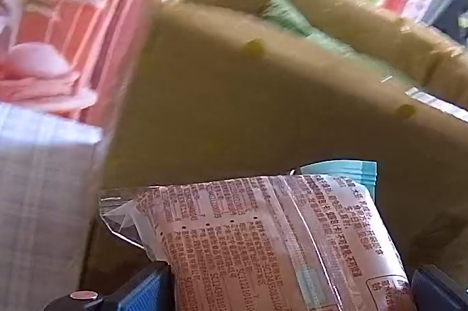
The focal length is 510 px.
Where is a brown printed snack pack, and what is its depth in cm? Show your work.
Pixel: (286, 289)
Edges: (175, 308), (408, 283)
Span in the image = √((408 - 175)² + (308 - 283)²) = 234 px
Physical span ≈ 6.5 cm
Distance from the camera = focal length × physical span / span in the image = 510 × 6.5 / 234 = 14.2 cm
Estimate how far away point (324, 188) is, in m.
0.15
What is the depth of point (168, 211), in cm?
14.4
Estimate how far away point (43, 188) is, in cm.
39.4
